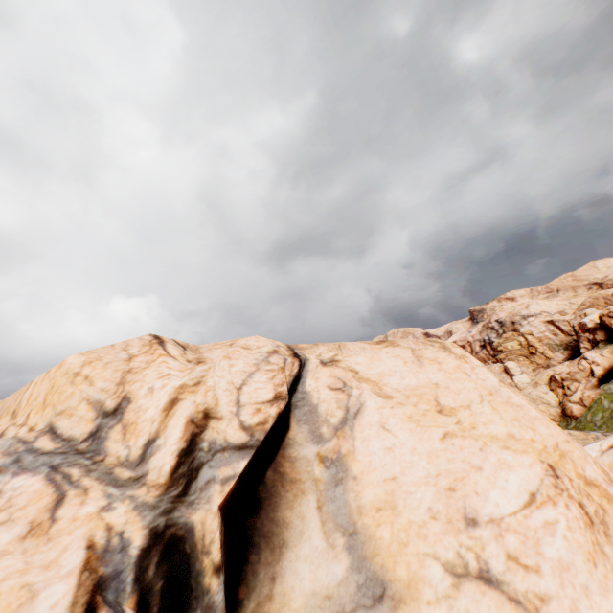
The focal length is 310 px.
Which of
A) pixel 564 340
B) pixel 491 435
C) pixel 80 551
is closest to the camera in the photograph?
pixel 80 551

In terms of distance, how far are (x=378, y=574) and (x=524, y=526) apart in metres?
3.04

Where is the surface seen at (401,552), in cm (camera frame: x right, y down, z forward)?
(167, 430, 537)

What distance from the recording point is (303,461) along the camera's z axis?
6641 mm

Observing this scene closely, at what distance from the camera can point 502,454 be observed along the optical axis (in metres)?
7.12

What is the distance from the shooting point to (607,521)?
6.24m

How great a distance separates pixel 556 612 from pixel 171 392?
720 cm

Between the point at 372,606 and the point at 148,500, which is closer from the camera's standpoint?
the point at 148,500

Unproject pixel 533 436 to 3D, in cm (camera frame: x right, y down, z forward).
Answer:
(566, 323, 763)

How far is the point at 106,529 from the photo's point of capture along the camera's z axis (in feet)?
12.9

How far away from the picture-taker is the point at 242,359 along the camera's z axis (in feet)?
24.9

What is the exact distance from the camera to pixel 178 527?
4156 millimetres

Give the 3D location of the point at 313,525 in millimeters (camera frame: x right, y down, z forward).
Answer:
(133, 4039, 5656)

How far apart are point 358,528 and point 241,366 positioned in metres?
4.03

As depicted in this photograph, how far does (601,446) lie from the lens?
969 centimetres

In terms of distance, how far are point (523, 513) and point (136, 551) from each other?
6843 millimetres

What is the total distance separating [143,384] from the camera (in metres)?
5.71

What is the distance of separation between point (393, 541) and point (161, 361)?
560 cm

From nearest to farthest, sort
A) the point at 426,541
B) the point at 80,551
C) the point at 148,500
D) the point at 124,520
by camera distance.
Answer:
1. the point at 80,551
2. the point at 124,520
3. the point at 148,500
4. the point at 426,541

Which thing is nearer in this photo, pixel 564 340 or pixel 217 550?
pixel 217 550

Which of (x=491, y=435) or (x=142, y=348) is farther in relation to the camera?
(x=491, y=435)

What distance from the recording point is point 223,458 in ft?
17.2

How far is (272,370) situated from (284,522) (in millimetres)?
3122
